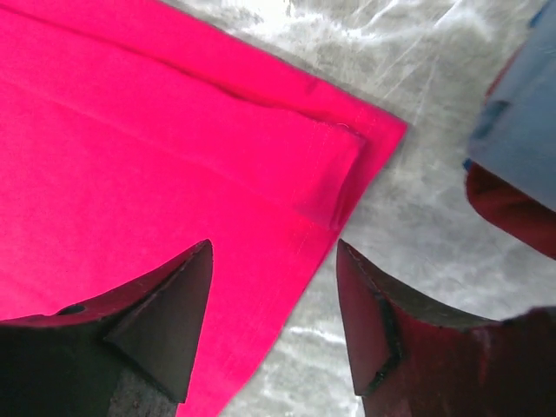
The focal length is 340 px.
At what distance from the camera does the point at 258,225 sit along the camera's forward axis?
202 mm

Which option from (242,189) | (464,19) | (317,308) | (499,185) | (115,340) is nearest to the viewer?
(115,340)

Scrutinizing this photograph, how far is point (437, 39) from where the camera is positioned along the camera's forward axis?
0.15 m

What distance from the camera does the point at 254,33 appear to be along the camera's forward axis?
16.1cm

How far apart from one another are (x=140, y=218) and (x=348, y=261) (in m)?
0.15

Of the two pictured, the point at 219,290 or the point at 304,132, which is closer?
the point at 304,132

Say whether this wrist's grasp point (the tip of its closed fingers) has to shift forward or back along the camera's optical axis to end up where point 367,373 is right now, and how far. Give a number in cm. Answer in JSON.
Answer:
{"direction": "back", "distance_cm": 6.0}

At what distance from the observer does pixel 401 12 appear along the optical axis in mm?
146

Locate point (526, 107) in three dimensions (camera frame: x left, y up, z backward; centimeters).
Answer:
(-6.2, 2.6, -8.7)

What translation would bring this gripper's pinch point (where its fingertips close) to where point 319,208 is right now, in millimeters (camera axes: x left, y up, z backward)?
(-23, 17, -27)

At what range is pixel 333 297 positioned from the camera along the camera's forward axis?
0.698ft

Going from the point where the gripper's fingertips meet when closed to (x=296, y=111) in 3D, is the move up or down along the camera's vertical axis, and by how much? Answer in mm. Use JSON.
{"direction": "up", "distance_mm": 64}

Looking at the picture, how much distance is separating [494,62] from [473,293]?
4.78 inches

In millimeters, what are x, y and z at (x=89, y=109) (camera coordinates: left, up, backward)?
(108, 53, -187)

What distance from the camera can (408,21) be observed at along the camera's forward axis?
0.15 m

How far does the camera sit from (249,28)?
161 millimetres

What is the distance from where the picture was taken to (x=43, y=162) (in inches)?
8.48

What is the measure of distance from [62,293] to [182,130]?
0.18 meters

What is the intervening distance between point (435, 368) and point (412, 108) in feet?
0.44

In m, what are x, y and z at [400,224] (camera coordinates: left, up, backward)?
(-0.063, -0.010, -0.184)

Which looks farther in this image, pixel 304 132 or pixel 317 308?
pixel 317 308

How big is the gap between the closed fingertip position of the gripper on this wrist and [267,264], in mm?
64

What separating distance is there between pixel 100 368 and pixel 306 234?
145mm

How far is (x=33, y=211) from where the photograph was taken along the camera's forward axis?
234 millimetres

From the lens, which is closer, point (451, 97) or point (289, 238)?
point (451, 97)

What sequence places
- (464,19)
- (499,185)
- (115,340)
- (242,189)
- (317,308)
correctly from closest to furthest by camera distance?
(115,340) → (499,185) → (464,19) → (242,189) → (317,308)

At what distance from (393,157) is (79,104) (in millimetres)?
172
